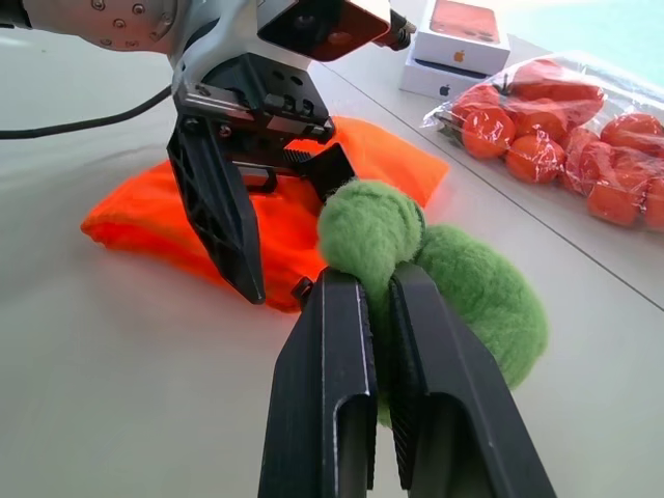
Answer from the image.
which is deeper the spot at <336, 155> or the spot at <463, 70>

the spot at <463, 70>

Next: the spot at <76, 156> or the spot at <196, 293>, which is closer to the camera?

the spot at <196, 293>

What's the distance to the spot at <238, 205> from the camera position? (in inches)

approx. 5.6 in

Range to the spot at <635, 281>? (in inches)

approx. 9.9 in

